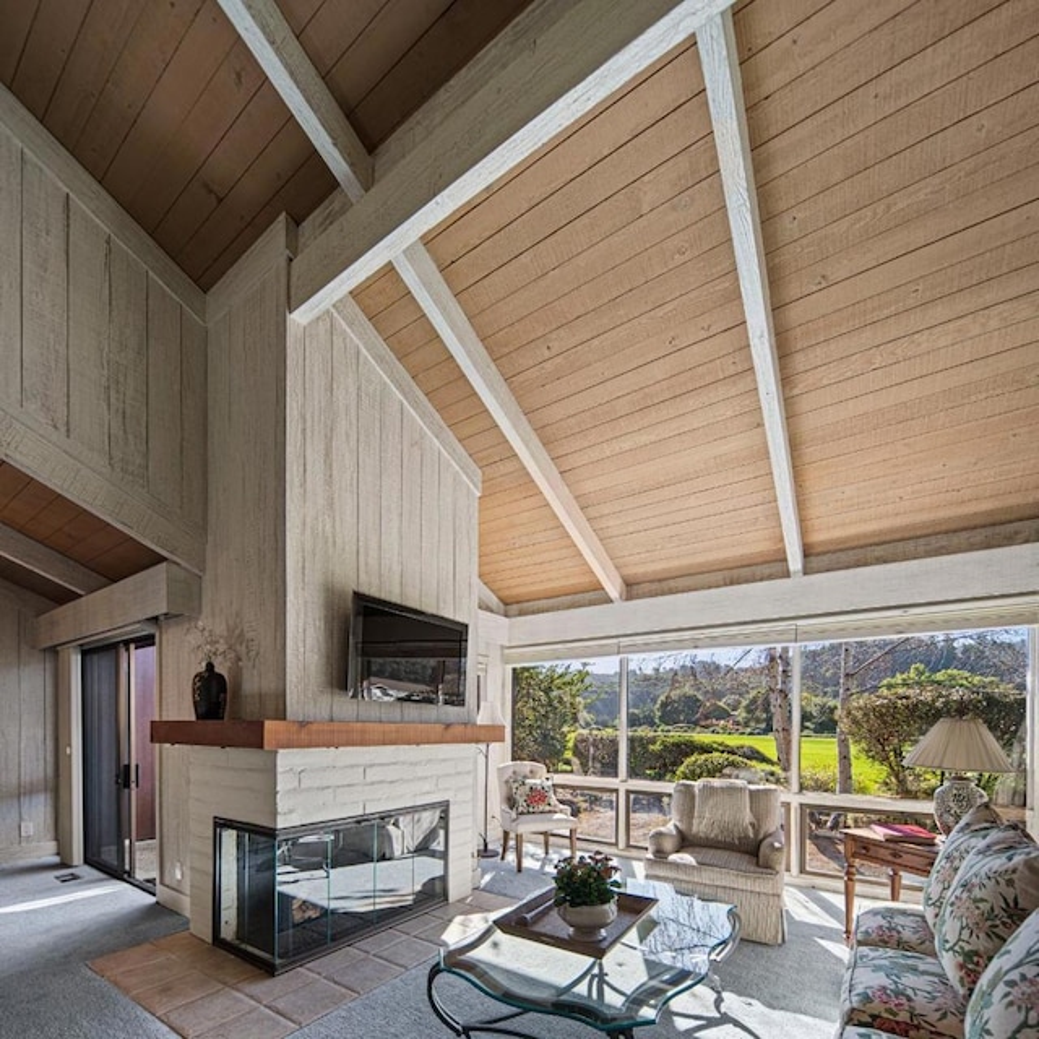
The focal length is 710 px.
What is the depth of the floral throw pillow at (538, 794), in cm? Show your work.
Edges: (511, 805), (560, 805)
Actual size ~ 38.2 cm
Size in pixels = 560 - 511 = 49 px
Distance from the camera = focal length * actual size / size in pixels = 710 * 38.2 / 49 = 553.5 cm
